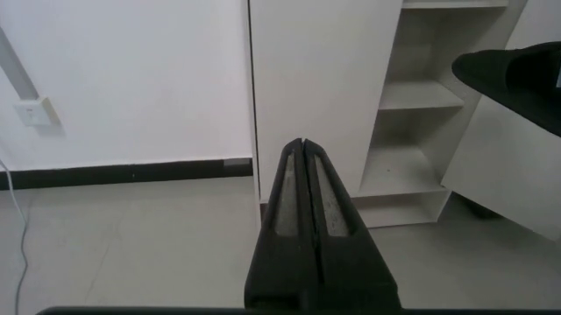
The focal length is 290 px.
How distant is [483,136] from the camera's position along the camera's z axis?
0.55m

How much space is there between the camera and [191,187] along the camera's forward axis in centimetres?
82.1

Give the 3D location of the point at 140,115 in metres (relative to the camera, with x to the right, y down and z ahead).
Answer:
(-0.353, -0.119, 0.730)

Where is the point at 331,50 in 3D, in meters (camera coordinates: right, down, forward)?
(0.085, -0.175, 0.443)

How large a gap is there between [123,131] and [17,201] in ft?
1.19

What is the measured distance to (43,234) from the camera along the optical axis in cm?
70.5

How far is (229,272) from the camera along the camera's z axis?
2.115ft

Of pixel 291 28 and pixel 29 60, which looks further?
pixel 29 60

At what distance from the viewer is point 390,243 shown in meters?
0.72

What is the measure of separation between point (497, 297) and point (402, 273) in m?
0.20

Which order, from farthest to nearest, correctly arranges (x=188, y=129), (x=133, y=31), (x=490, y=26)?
(x=188, y=129) > (x=133, y=31) > (x=490, y=26)

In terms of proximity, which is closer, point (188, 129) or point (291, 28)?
point (291, 28)

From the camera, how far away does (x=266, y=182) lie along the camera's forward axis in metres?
0.59

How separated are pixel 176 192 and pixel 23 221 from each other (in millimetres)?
388

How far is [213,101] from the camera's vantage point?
0.73 metres

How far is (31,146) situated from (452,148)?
104.9 cm

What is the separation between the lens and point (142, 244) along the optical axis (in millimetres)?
690

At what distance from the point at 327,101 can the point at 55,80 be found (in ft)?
2.08

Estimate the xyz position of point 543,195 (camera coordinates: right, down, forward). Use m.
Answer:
(0.509, 0.065, 0.531)

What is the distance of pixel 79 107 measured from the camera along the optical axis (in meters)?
0.70

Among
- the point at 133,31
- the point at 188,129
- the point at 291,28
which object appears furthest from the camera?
the point at 188,129

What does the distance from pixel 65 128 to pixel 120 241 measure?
1.078 ft

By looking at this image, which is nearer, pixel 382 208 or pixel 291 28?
pixel 291 28
